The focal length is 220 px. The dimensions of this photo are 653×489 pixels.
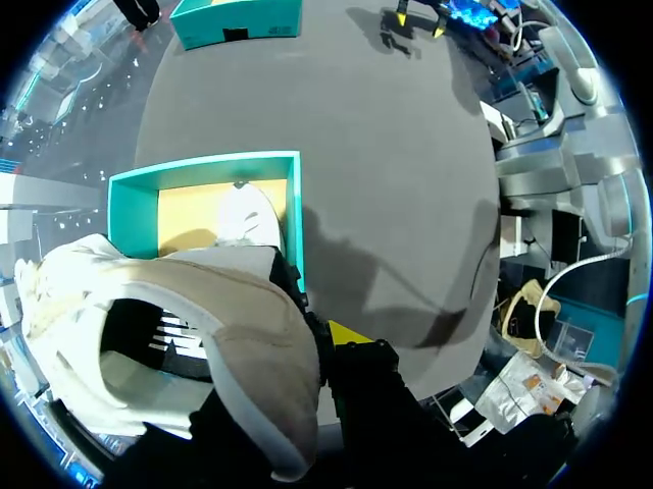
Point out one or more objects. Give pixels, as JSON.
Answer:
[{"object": "pale shoe", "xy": [236, 337]}]

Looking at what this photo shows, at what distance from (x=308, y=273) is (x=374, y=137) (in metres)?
0.314

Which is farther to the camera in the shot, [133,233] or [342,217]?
[342,217]

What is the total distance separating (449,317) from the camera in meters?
0.478

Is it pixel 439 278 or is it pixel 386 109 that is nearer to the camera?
pixel 386 109

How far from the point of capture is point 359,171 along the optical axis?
0.407m

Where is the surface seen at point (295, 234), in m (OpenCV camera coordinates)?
(-0.029, -0.011, 0.262)

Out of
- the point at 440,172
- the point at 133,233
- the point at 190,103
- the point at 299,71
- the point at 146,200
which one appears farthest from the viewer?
the point at 440,172

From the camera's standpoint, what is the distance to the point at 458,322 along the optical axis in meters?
0.487

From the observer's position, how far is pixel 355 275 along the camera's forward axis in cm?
42.2

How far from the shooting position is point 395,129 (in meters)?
0.413

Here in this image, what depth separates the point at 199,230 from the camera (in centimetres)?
35.9

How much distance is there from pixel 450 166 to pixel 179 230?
2.055 feet

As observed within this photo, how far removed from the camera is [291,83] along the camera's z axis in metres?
0.367

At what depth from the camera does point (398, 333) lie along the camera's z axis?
45.3 centimetres

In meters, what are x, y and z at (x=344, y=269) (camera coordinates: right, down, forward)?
(0.049, 0.050, 0.417)

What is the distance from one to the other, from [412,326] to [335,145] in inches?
17.46

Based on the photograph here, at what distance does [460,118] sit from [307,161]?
18.84 inches
